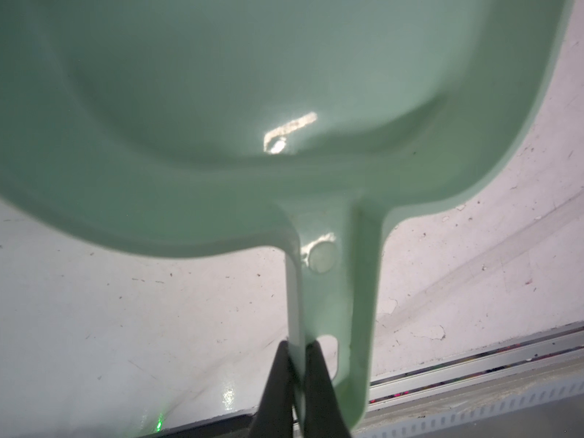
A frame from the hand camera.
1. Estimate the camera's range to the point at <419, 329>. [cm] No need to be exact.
19
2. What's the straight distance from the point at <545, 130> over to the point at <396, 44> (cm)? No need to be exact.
11
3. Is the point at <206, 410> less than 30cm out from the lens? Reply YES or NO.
YES.
